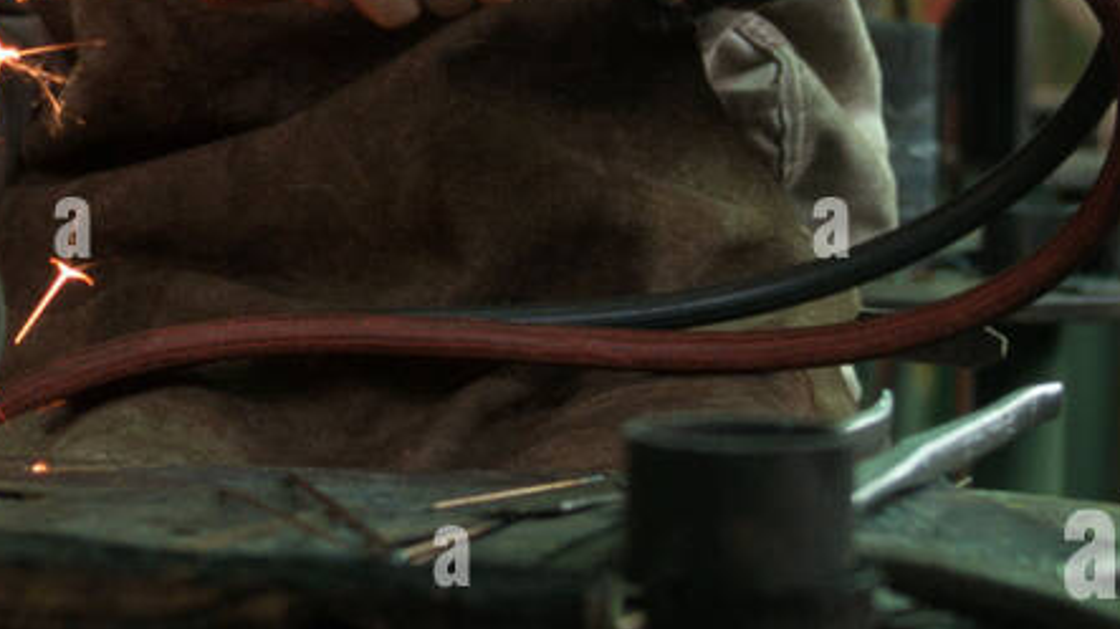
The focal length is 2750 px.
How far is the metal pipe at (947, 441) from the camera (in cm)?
137.4
